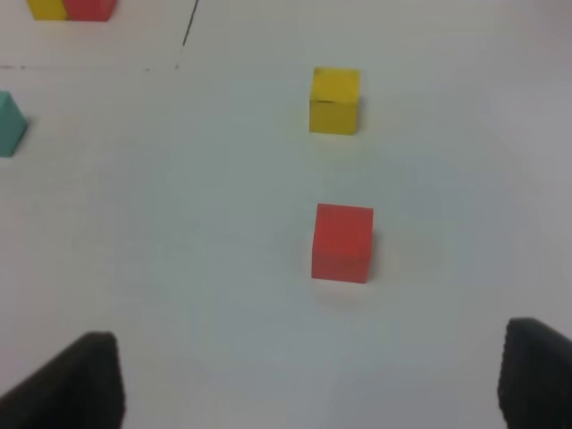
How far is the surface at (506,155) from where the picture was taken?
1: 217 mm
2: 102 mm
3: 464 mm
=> 3: 464 mm
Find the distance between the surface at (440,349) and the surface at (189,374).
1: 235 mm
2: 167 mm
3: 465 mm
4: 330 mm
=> 2: 167 mm
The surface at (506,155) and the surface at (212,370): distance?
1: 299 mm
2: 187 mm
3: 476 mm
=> 1: 299 mm
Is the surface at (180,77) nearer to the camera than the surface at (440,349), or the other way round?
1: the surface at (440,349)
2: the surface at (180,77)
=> 1: the surface at (440,349)
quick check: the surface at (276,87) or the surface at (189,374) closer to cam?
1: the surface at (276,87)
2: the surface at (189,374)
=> 2: the surface at (189,374)
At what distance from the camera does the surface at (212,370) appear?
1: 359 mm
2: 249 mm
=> 1: 359 mm
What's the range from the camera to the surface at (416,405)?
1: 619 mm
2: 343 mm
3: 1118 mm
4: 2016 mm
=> 2: 343 mm
